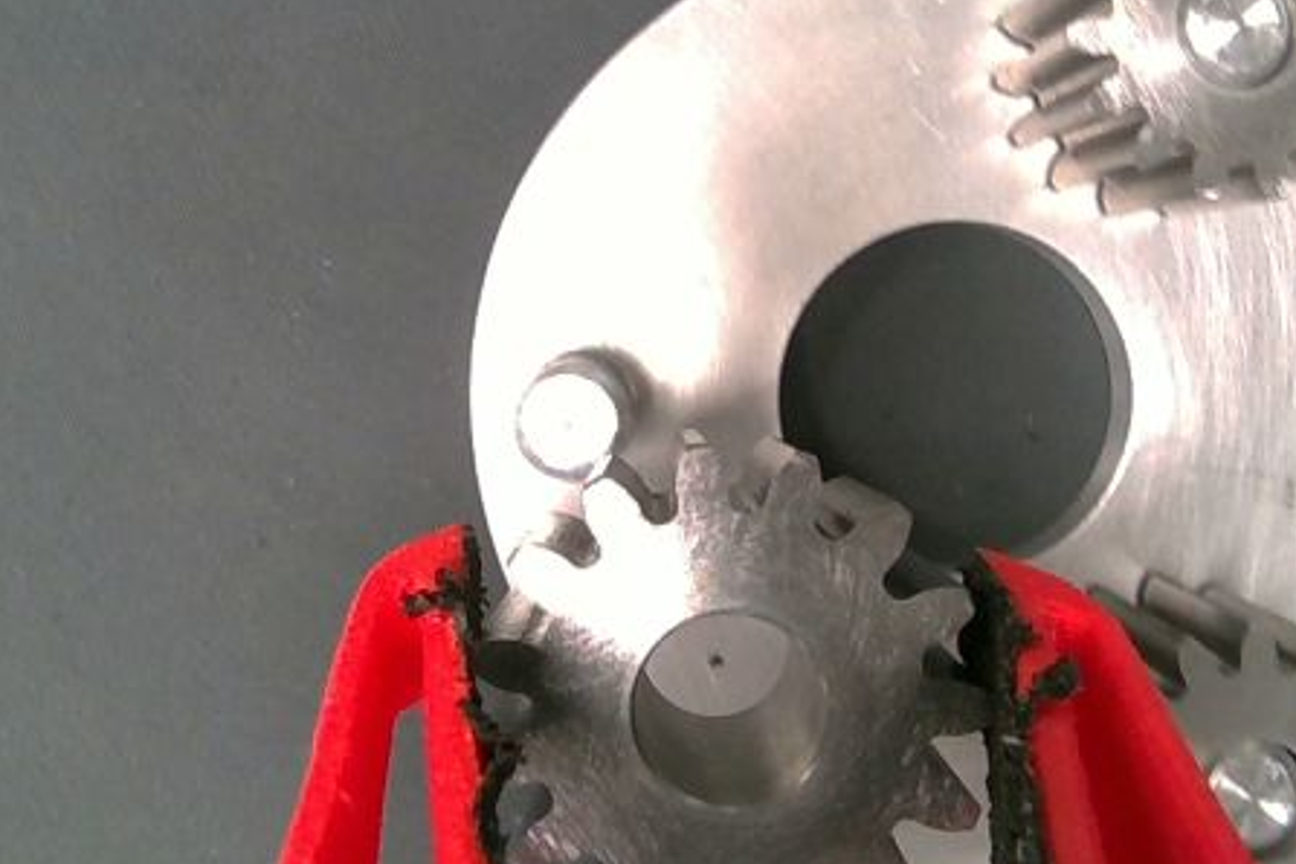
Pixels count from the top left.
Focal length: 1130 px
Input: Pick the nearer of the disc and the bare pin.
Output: The bare pin
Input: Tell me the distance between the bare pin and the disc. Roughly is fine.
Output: Approx. 10 cm
